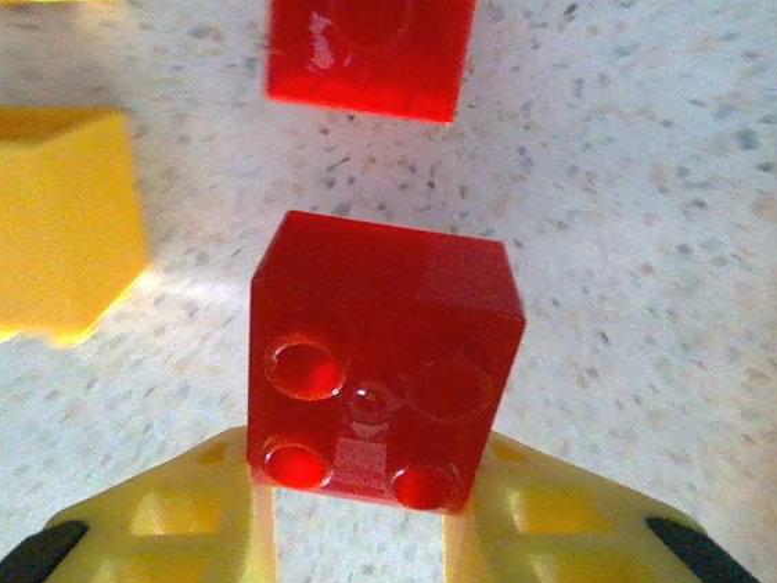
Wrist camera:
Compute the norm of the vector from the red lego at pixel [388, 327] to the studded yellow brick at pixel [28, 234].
About 0.070 m apart.
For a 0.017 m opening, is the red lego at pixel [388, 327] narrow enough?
nope
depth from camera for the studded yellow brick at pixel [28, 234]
The studded yellow brick at pixel [28, 234] sits about 0.095 m away.
